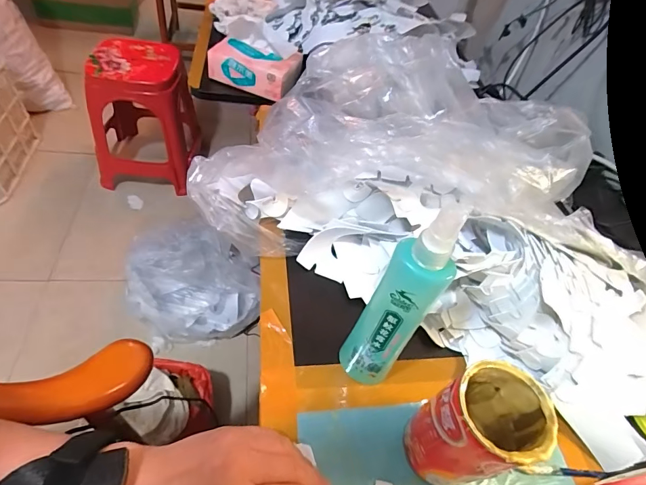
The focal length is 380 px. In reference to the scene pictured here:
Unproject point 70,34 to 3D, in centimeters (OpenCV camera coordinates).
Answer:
(-136.0, -111.6, 206.0)

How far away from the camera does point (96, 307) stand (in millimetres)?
1199

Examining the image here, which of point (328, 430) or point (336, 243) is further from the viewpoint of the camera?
point (336, 243)

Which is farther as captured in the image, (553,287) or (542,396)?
(553,287)

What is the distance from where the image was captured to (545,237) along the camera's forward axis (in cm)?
37.5

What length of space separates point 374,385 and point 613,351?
0.212 meters

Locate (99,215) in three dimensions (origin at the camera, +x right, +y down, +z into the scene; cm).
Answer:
(-84.6, -10.4, 145.3)

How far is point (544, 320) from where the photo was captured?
34.7 centimetres

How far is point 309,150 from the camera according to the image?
43.8 cm

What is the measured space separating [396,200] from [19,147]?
5.349 ft

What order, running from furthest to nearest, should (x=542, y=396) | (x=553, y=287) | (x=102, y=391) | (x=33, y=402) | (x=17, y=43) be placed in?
(x=17, y=43) > (x=102, y=391) > (x=33, y=402) > (x=553, y=287) > (x=542, y=396)

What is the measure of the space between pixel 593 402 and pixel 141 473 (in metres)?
0.371

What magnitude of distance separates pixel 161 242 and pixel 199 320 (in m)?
0.261

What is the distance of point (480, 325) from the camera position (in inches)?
15.81

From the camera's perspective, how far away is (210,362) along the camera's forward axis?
1.145 meters

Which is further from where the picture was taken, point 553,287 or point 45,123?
point 45,123

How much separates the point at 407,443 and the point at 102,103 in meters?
1.374

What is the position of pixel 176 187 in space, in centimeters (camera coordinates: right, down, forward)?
(-56.8, -21.4, 148.5)

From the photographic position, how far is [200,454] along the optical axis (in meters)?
0.276

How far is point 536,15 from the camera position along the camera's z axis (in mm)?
716

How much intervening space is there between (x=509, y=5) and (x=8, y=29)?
160.6 cm

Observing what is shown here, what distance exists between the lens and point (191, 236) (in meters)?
1.206

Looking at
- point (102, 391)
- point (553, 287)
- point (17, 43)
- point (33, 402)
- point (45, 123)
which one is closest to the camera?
point (553, 287)
